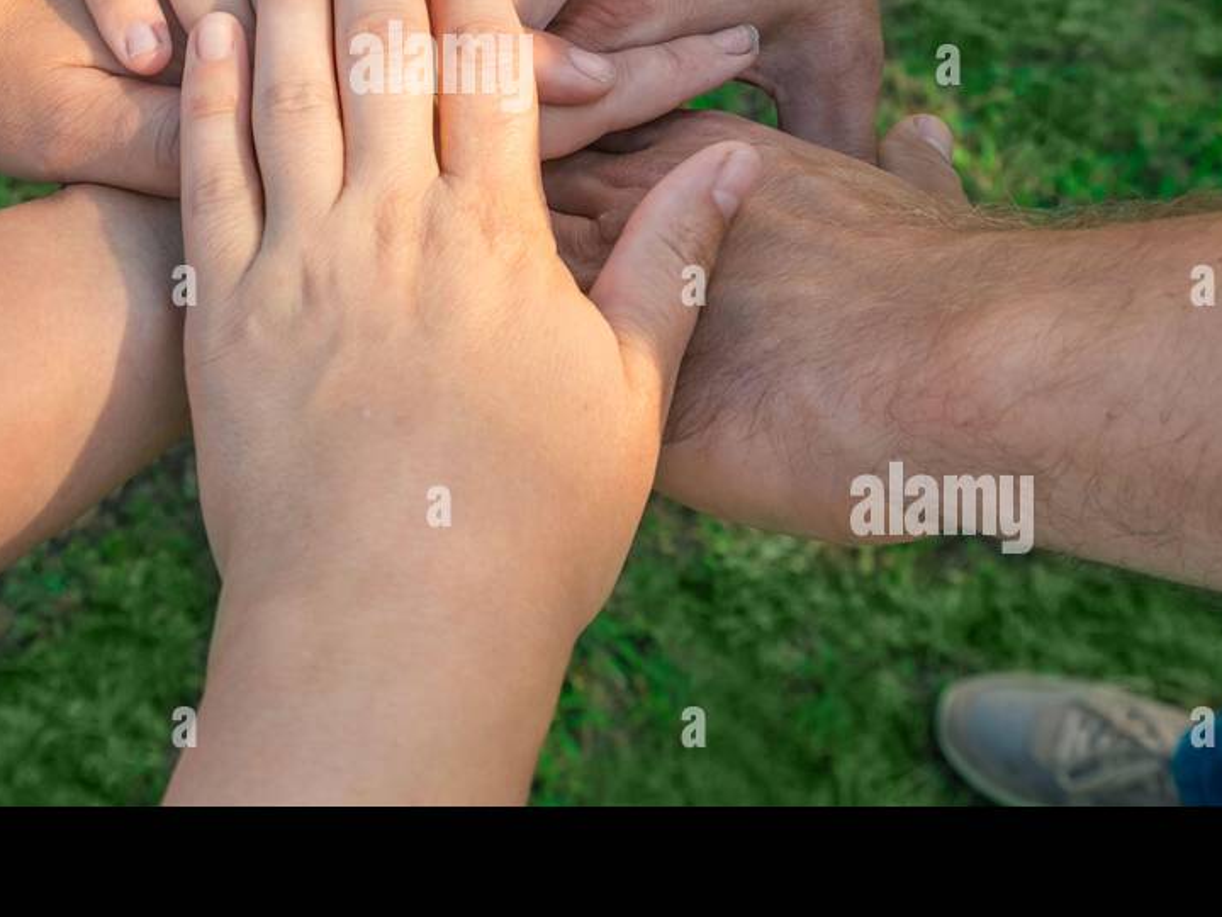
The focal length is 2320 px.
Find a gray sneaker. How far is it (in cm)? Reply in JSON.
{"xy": [1058, 742], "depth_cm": 165.3}
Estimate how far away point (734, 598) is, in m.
1.781
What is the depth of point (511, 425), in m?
1.031
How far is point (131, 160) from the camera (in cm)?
118.7
